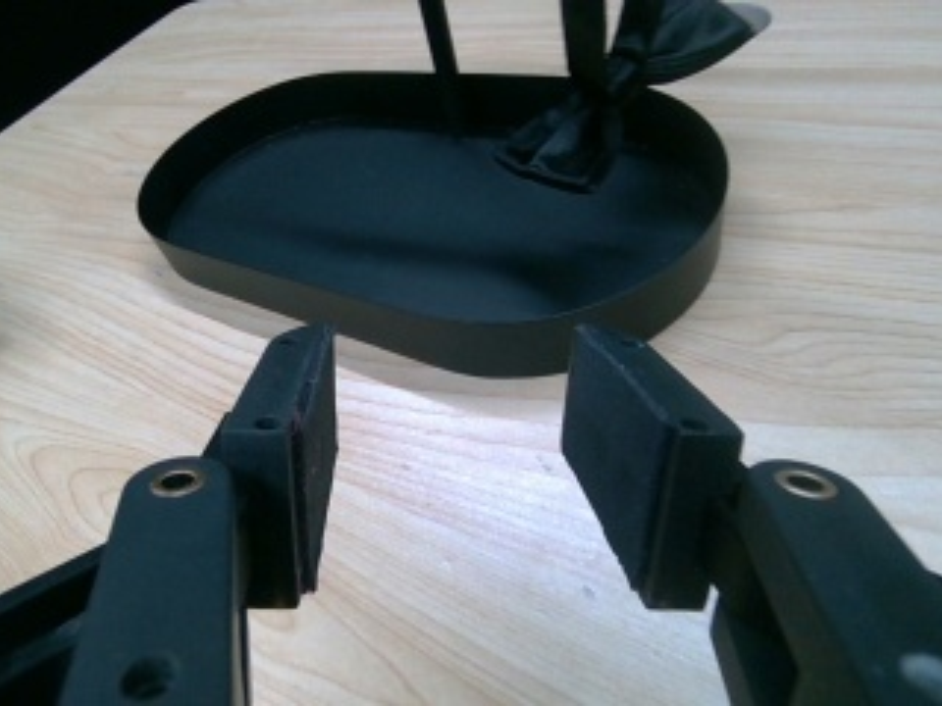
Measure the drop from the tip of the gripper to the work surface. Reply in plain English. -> I'd estimate 0.096m.
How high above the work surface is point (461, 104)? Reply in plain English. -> Its height is 0.022m.
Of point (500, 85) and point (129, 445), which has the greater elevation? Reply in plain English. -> Point (500, 85) is higher.
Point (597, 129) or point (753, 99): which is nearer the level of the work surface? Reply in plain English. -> It's point (753, 99).
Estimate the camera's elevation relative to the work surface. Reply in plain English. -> The camera is at 0.183m.
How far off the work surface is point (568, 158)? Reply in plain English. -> It's 0.047m up.
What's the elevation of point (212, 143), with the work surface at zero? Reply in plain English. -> It's 0.017m up.
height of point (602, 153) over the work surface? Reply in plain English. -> Its height is 0.040m.
